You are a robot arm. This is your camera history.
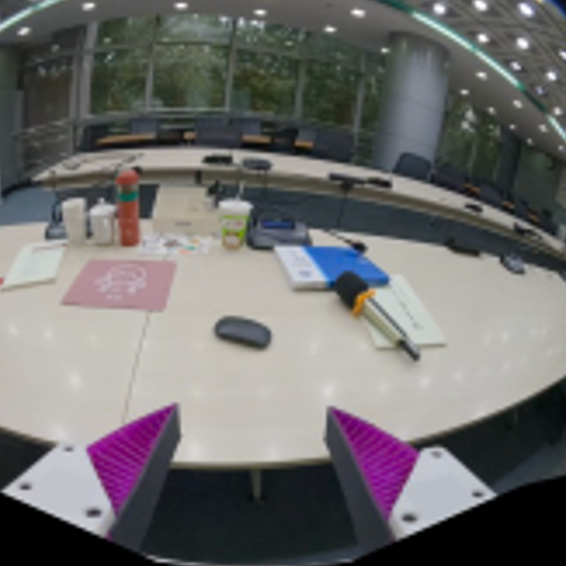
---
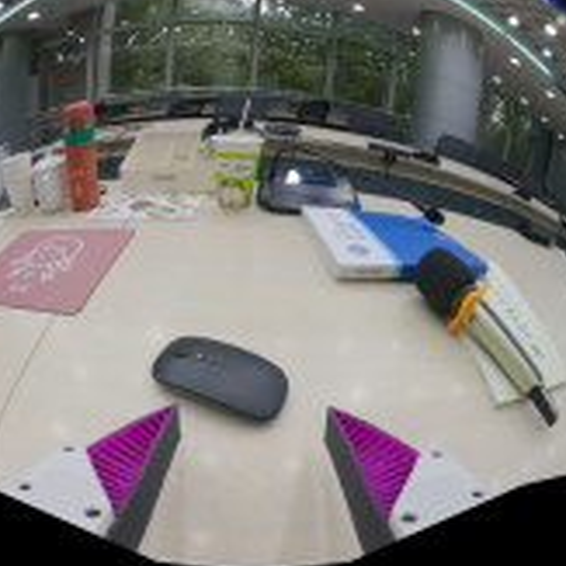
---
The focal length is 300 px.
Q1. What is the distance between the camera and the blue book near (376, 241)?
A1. The distance from the camera to the blue book near (376, 241) is 44.4 cm.

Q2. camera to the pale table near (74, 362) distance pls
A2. From the lens, the pale table near (74, 362) is about 22.3 cm away.

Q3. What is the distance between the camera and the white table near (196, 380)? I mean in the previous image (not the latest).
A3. From the lens, the white table near (196, 380) is about 47.4 cm away.

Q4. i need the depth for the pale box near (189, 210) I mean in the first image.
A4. The image puts the pale box near (189, 210) at a depth of 94.4 cm.

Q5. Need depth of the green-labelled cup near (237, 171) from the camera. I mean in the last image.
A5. The distance between the lens and the green-labelled cup near (237, 171) is 47.6 cm.

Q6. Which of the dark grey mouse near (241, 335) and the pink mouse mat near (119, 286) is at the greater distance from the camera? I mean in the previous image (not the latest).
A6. From the camera's viewpoint, the farther of the dark grey mouse near (241, 335) and the pink mouse mat near (119, 286) is the pink mouse mat.

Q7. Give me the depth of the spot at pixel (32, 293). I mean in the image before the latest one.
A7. The depth of the spot at pixel (32, 293) is 56.4 cm.

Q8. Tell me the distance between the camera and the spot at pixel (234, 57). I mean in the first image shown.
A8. Seen from the camera, the spot at pixel (234, 57) lies at a depth of 423.4 cm.

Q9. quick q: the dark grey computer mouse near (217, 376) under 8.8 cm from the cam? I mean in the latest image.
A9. No.

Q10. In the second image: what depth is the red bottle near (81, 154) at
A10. The red bottle near (81, 154) appears at a camera distance of 44.0 cm.

